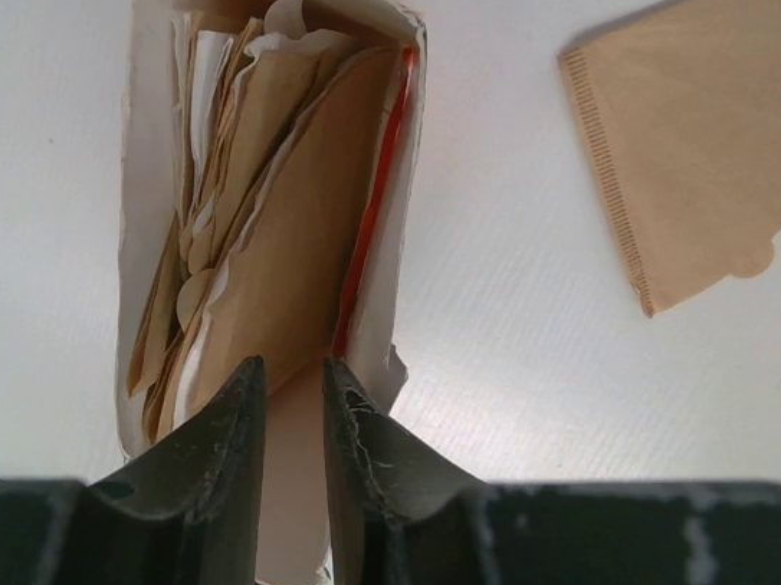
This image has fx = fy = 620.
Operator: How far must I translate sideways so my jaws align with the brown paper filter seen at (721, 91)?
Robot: right by 6.2in
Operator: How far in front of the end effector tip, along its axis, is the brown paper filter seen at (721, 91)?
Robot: ~4.7in
